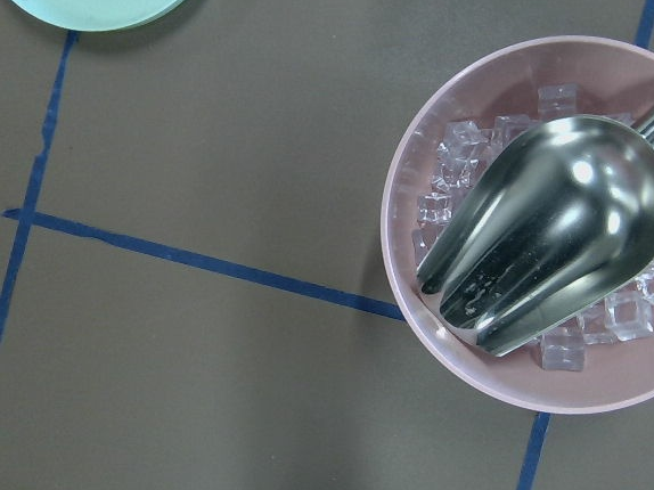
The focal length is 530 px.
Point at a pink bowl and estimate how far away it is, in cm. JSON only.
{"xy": [621, 76], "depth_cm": 30.1}
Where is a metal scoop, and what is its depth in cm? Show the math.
Pixel: (565, 219)
Opposite edges: (550, 122), (639, 271)
Apparent size = √((639 − 550)² + (271 − 122)²) = 174 px
Actual size ≈ 9.2 cm
Depth = focal length × actual size / apparent size = 530 × 9.2 / 174 = 28.0 cm
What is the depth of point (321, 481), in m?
0.379
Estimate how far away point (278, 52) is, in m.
0.382
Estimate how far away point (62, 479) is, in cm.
38.9
